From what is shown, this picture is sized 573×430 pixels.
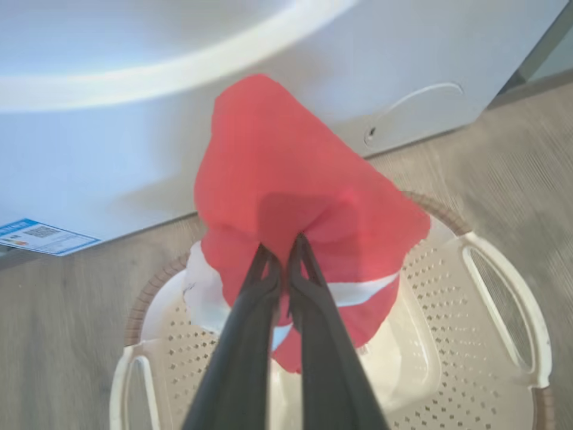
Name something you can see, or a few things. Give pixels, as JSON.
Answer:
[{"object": "basket", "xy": [511, 310]}, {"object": "clothes", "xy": [283, 160]}]

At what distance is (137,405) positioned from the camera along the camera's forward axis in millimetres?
251

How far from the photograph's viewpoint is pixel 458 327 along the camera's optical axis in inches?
10.57

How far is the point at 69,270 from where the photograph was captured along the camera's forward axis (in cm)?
48.4

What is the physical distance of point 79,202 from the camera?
11.33 inches

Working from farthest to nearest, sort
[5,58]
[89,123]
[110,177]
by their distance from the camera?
[110,177] → [89,123] → [5,58]

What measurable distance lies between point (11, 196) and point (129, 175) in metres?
0.10

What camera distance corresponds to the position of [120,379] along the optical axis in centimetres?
24.3

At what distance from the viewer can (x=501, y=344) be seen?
0.717ft

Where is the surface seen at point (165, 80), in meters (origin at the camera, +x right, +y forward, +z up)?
(-0.084, 0.201, 0.093)

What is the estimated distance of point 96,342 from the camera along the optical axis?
435 millimetres

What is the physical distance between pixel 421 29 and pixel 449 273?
199mm

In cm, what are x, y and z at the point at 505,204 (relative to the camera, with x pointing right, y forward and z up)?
(30.9, 39.8, 1.5)

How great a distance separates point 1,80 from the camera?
0.17m

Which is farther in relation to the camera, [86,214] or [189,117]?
[86,214]

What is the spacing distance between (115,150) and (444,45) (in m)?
0.27

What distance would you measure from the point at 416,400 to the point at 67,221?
0.43 metres

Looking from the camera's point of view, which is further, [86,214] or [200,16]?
[86,214]
